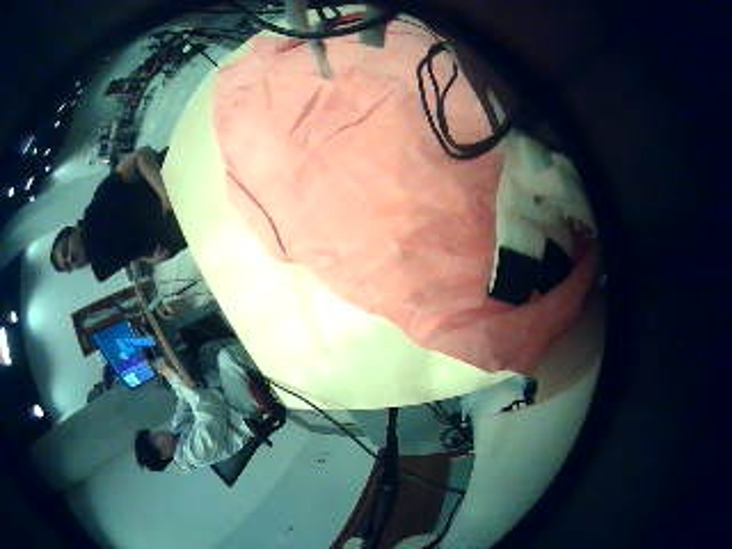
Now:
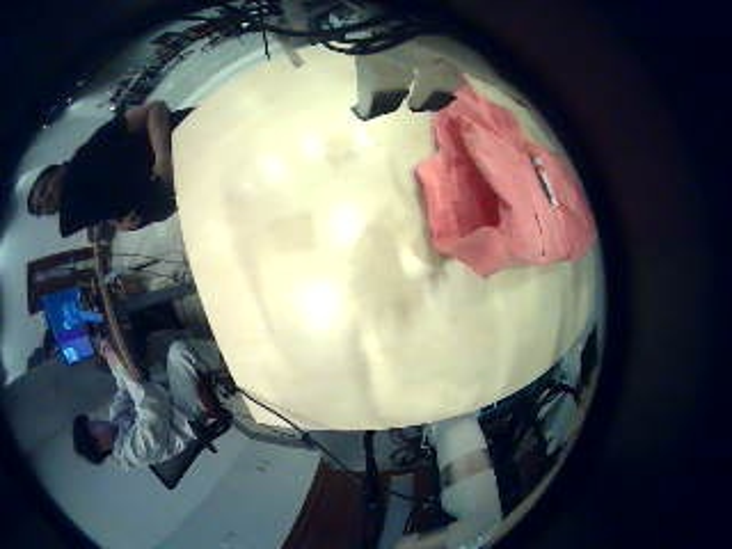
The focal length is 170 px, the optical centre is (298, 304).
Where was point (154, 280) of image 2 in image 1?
[196, 298]
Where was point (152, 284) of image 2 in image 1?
[195, 303]
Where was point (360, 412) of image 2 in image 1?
[373, 388]
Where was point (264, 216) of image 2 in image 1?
[238, 216]
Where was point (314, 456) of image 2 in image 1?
[372, 443]
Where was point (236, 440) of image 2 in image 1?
[293, 433]
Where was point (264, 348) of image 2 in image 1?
[271, 332]
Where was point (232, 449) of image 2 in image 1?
[289, 443]
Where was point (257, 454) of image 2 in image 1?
[316, 446]
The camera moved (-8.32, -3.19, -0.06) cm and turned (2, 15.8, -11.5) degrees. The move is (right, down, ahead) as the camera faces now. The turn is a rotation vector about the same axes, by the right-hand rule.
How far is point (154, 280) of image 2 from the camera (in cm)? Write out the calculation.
Same point in image 1: (196, 298)
Lens distortion: too large to triangulate
Depth ≈ 154.7 cm
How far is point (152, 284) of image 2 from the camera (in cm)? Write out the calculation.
Same point in image 1: (195, 303)
Lens distortion: too large to triangulate
Depth ≈ 158.5 cm
